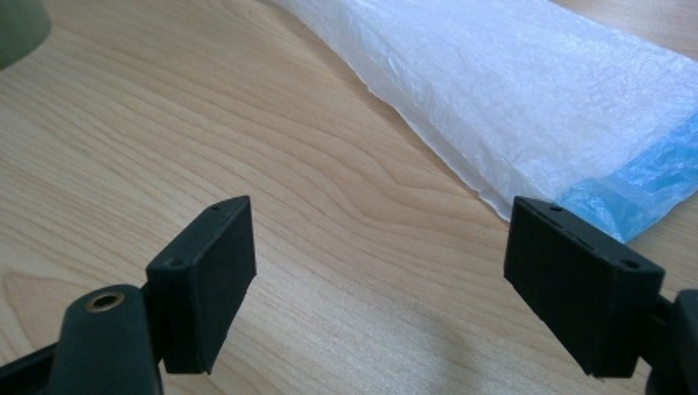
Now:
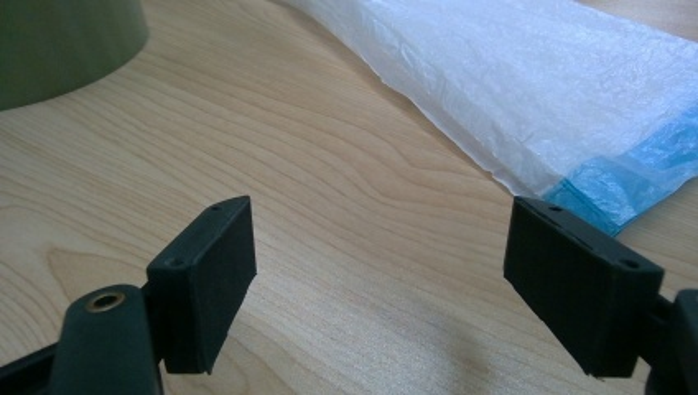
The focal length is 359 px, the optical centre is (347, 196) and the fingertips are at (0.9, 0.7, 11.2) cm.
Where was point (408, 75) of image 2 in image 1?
[395, 85]
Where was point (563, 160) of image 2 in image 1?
[552, 182]
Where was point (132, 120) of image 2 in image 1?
[104, 128]
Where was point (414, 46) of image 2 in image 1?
[401, 55]
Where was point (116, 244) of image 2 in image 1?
[80, 267]
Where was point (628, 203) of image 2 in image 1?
[616, 230]
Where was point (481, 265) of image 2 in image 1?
[465, 293]
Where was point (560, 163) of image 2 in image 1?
[548, 185]
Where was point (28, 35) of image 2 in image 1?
out of view
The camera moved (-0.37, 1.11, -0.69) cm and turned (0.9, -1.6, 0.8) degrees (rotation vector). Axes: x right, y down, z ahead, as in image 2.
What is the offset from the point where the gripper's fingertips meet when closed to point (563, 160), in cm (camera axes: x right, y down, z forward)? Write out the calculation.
Match in image 1: (552, 182)
Lens distortion: small
With the camera's turn undone = (552, 182) rotated by (-0.9, 1.6, -0.8) degrees = (565, 184)
Disparity in y = 184 - 160 = 24 px
Pixels from centre = 184 - 196 = -12 px
Depth = (focal length × move down - pixels from centre × move ahead) / disparity = (359 × 1.11 - (-12) × (-0.69)) / 24 = (398.49 - 8.28) / 24 = 390.21 / 24 = 16.3 cm
Right of the camera = (x - centre x) × depth / focal length = (563 - 347) × 16.3 / 359 = 9.8 cm
Down from the camera = (y - centre y) × depth / focal length = (160 - 196) × 16.3 / 359 = -1.6 cm
From the fingertips = (right, down, depth) - fingertips = (9.8, -1.6, 16.3) - (0.9, 0.7, 11.2) = (8.9, -2.3, 5.1) cm
Would closing now pinch that exact spot? no
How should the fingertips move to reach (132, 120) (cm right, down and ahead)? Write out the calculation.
Match in image 1: (104, 128)
Lens distortion: small
With the camera's turn undone = (104, 128) rotated by (-0.9, 1.6, -0.8) degrees = (118, 138)
Disparity in y = 138 - 120 = 18 px
Pixels from centre = 138 - 196 = -58 px
Depth = (focal length × move down - pixels from centre × move ahead) / disparity = (359 × 1.11 - (-58) × (-0.69)) / 18 = (398.49 - 40.02) / 18 = 358.47 / 18 = 19.9 cm
Right of the camera = (x - centre x) × depth / focal length = (132 - 347) × 19.9 / 359 = -11.9 cm
Down from the camera = (y - centre y) × depth / focal length = (120 - 196) × 19.9 / 359 = -4.2 cm
From the fingertips = (right, down, depth) - fingertips = (-11.9, -4.2, 19.9) - (0.9, 0.7, 11.2) = (-12.8, -4.9, 8.7) cm
Would closing now pinch that exact spot? no
